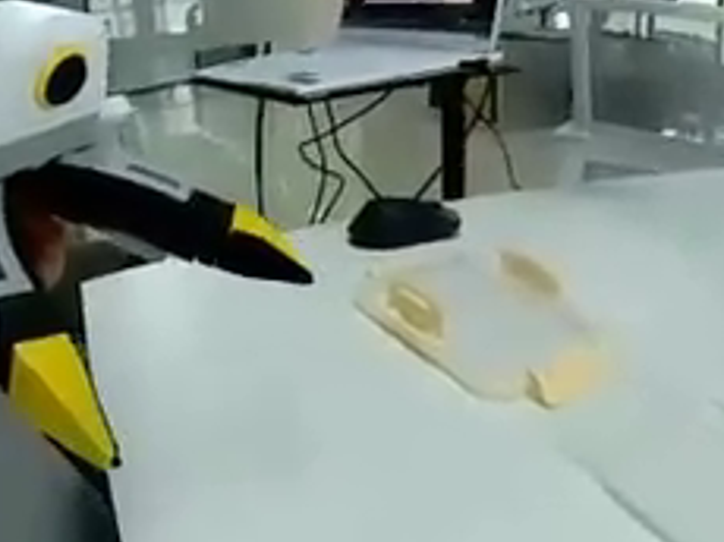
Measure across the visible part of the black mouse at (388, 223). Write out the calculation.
Physical size ≈ 9.6 cm
Edge pixels: (350, 223), (458, 223)
Size in pixels = 458 - 350 = 108 px
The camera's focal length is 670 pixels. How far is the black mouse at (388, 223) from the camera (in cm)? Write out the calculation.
Depth = focal length · physical size / size in pixels = 670 · 9.6 / 108 = 59.6 cm
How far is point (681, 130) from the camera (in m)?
1.224
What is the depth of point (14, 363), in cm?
19.1
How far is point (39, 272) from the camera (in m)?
0.258
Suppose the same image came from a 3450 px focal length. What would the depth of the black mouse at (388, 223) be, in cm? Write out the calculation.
Depth = focal length · physical size / size in pixels = 3450 · 9.6 / 108 = 306.7 cm
